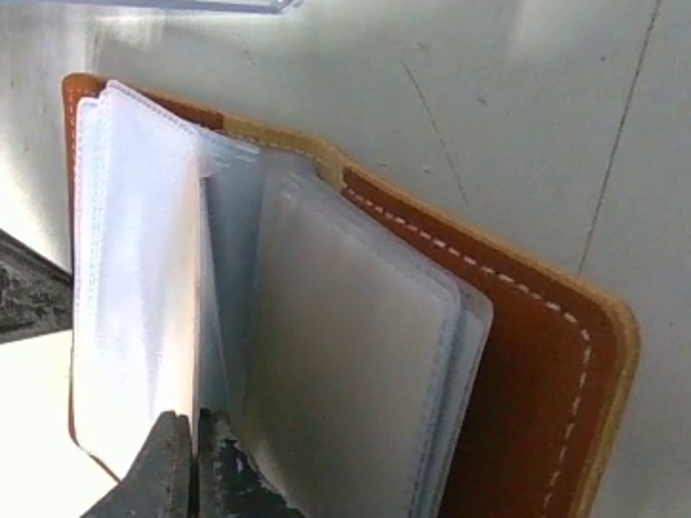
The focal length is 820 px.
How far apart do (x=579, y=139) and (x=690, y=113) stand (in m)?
0.014

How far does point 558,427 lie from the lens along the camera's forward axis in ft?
0.389

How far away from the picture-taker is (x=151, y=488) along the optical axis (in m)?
0.100

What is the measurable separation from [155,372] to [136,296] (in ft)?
0.054

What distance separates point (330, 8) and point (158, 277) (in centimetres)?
5.8

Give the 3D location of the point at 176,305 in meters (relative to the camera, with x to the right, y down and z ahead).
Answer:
(-0.032, 0.009, 0.150)

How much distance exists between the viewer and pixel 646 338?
112 mm

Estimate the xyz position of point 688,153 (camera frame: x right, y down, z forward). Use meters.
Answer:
(0.040, -0.012, 0.107)

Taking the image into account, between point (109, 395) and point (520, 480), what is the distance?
0.333 ft

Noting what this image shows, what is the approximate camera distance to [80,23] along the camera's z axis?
202 mm

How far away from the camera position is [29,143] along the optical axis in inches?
9.01

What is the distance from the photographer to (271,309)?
0.142 meters

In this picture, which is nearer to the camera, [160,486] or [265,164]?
[160,486]

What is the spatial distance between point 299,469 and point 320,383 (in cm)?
1.7

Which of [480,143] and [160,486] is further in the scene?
[480,143]

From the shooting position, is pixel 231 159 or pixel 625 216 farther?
pixel 231 159

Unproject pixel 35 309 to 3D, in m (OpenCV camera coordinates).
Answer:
(-0.080, 0.013, 0.201)

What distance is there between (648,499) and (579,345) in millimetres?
22

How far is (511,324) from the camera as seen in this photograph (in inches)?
4.86

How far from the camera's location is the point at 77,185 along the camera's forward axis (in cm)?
18.0

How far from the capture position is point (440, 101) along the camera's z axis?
0.131 meters
